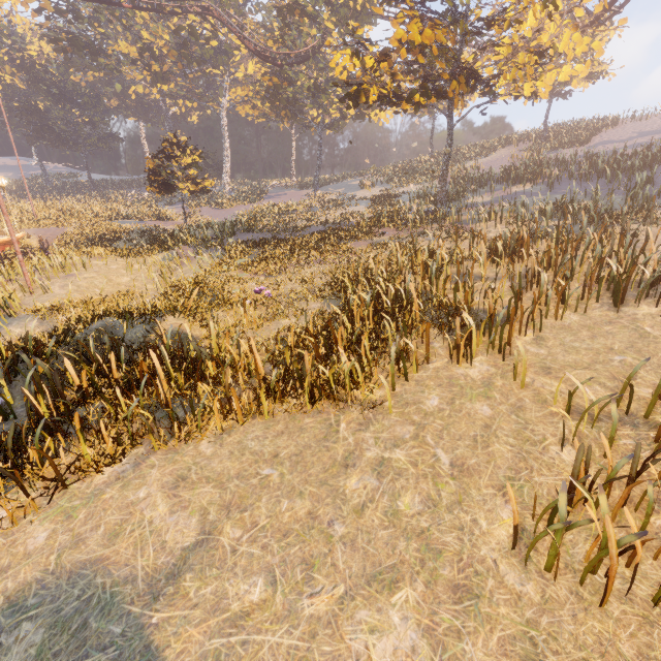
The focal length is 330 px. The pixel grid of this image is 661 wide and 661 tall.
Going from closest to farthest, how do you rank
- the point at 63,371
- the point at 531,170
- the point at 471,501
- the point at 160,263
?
the point at 471,501, the point at 63,371, the point at 160,263, the point at 531,170

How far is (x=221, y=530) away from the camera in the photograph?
4617 millimetres

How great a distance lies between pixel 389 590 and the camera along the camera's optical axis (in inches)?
147

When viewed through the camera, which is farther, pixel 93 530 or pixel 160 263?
pixel 160 263

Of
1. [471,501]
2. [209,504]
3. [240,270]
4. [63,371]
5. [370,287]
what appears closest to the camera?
[471,501]

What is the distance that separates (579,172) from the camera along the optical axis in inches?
829

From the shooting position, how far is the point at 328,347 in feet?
29.8

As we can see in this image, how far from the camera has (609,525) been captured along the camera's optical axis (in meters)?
3.06

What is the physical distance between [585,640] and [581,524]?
1.02m

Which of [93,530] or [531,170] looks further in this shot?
[531,170]

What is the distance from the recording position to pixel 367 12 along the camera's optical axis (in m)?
34.2

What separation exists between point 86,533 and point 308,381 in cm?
403

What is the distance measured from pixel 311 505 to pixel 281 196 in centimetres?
4596

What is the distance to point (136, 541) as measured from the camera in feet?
14.9

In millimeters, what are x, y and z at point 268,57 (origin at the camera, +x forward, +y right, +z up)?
(33344, -6304, 27561)

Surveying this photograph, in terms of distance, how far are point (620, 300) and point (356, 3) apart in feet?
131

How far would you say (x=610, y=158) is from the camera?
68.8 feet

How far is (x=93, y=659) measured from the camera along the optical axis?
3449 mm

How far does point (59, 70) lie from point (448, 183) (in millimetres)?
61786

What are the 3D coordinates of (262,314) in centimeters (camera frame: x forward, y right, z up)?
(1133, -232, 55)

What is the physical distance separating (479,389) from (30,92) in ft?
280

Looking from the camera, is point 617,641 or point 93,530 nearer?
point 617,641

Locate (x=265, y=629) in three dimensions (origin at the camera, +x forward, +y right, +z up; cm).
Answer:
(355, -69, -322)
